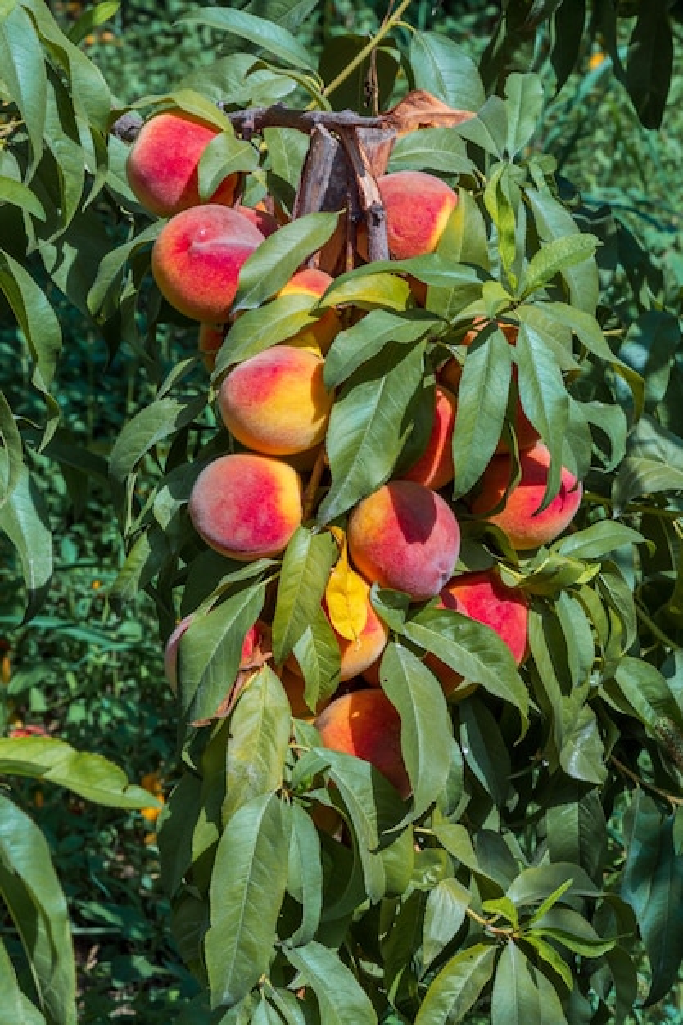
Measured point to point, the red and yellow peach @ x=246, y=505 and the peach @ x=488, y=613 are 0.18 m apart.
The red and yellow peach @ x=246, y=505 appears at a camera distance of 1.28 m.
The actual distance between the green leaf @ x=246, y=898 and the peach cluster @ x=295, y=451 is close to 0.27 m.
